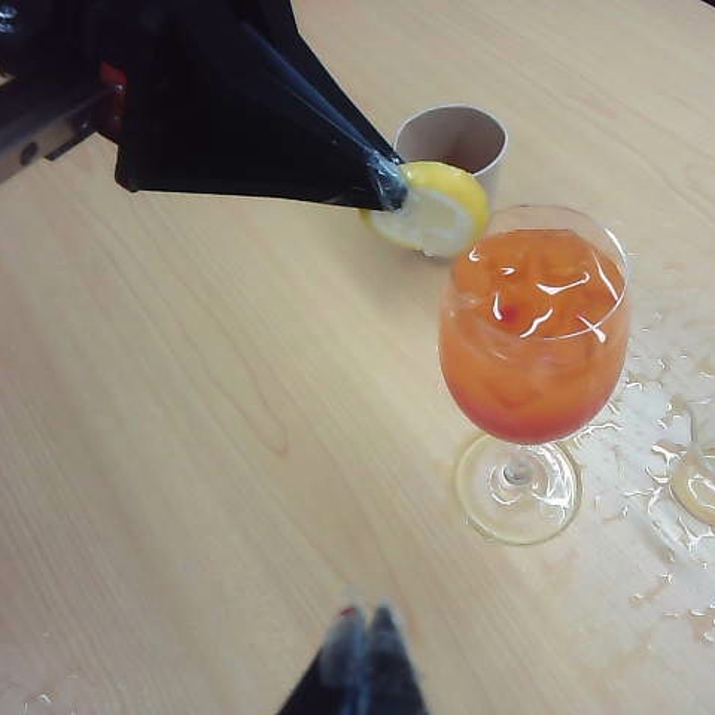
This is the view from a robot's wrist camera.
From the tips of the fingers, how far forward along the approach axis is the beige paper cup (cm)? Digits only. -> 42.5
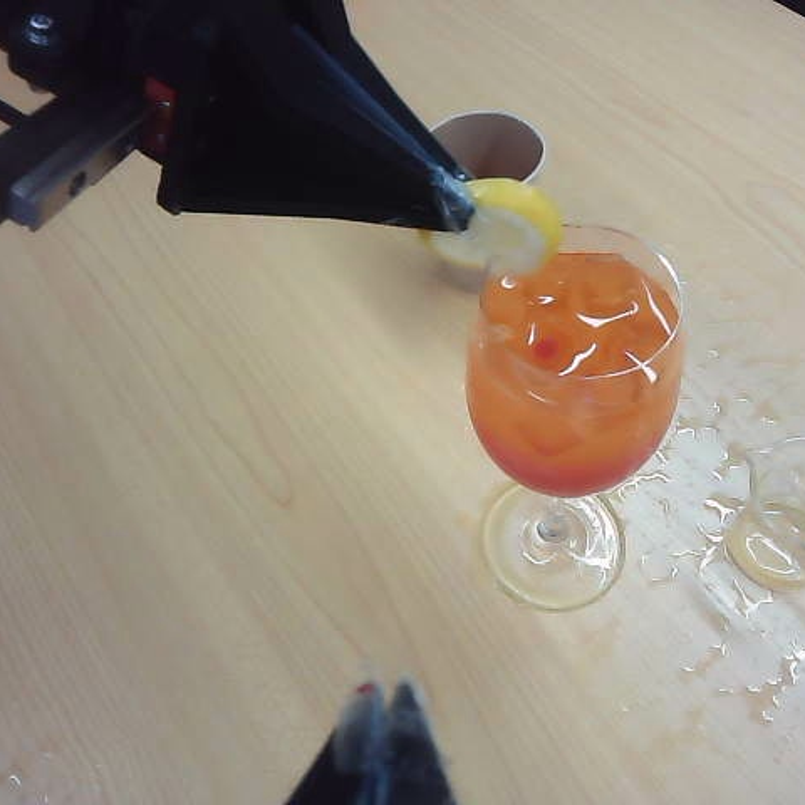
From the tips of the fingers, how far forward along the approach axis is the lemon slice (cm)? Digits only. -> 15.8
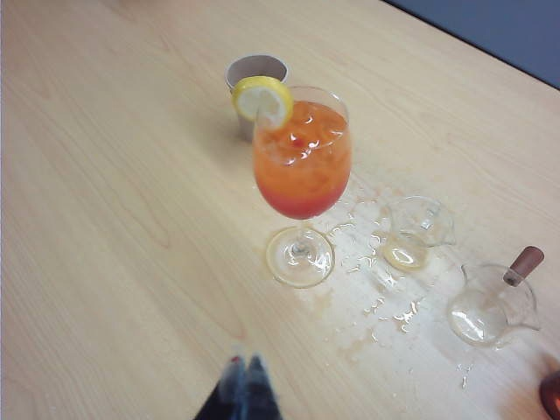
From the tips of the fingers, how far forward along the approach axis is the lemon slice (cm)? Digits only. -> 20.9
